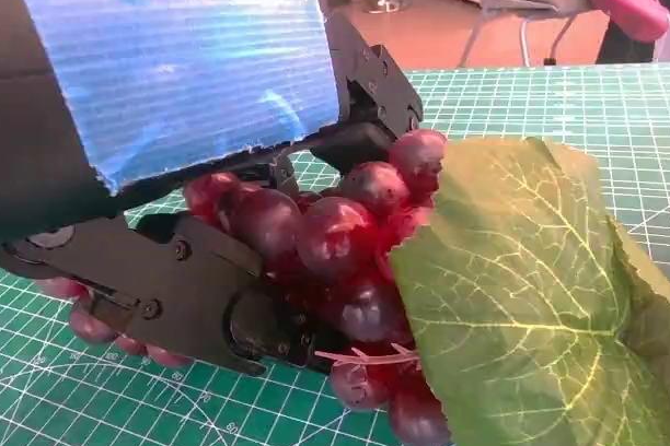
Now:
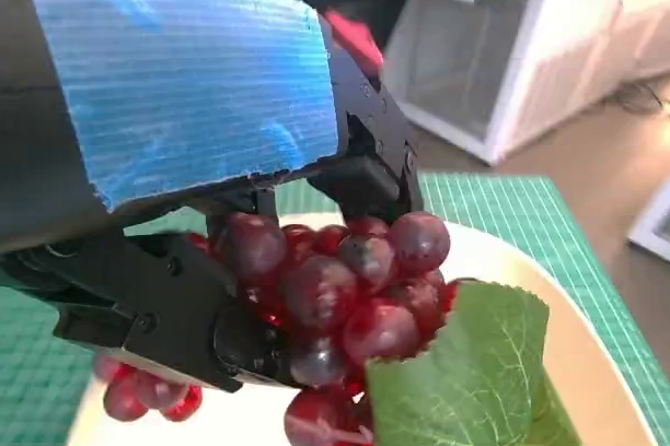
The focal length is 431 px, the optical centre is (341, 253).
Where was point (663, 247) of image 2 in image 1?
out of view
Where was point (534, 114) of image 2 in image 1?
out of view
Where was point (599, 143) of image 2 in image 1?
out of view
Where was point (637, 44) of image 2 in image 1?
out of view
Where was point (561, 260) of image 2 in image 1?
out of view
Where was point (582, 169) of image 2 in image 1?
out of view
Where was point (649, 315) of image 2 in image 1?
out of view
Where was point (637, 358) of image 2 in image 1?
out of view
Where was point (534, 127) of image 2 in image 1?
out of view
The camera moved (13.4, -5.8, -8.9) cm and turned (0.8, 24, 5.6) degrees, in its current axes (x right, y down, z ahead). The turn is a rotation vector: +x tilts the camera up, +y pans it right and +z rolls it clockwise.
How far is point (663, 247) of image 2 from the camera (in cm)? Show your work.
In image 1: out of view, so can't triangulate
Estimated depth ≈ 141.1 cm
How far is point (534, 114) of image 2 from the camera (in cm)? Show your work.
In image 1: out of view, so can't triangulate
Estimated depth ≈ 173.0 cm
